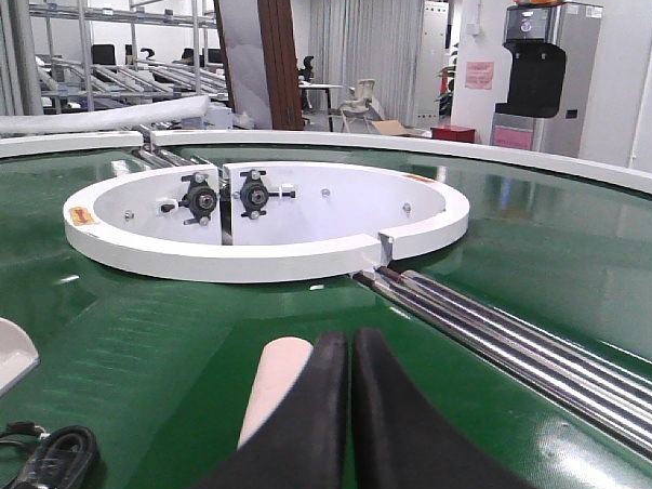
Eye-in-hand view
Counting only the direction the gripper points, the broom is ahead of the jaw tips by 184 millimetres.
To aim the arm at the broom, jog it 43 millimetres to the left and 142 millimetres down.
